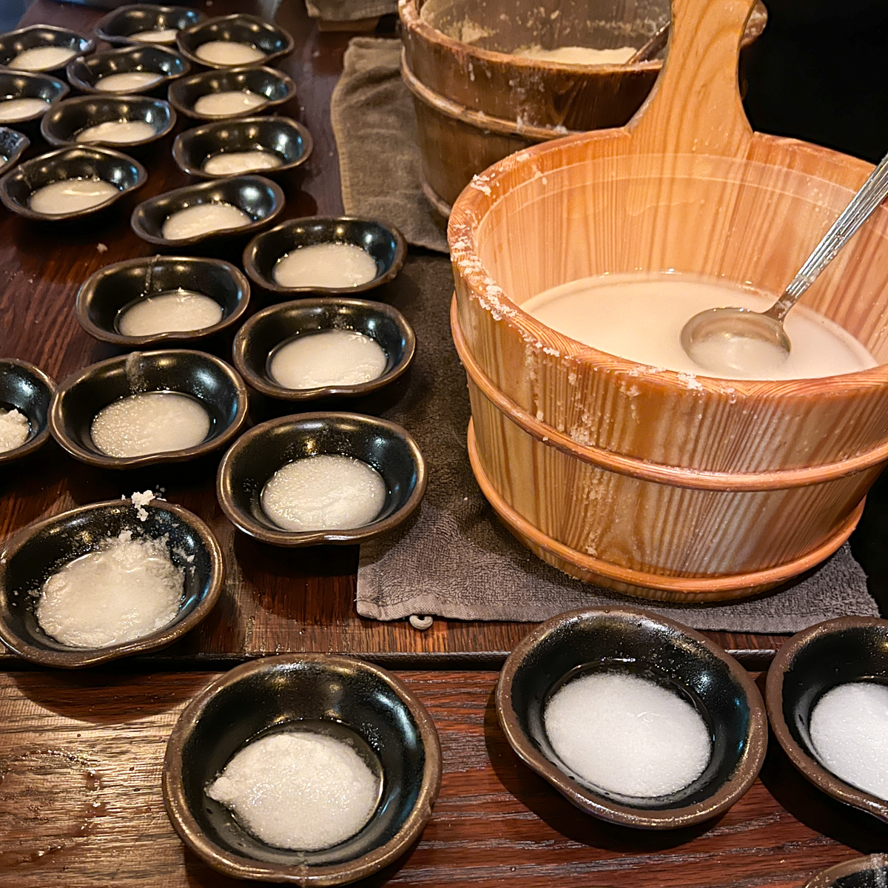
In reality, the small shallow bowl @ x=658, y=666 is 0.096 m wide.
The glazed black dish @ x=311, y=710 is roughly 0.094 m across.
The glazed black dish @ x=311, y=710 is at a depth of 0.438 m.
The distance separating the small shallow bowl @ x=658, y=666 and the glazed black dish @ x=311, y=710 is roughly 0.126 m.
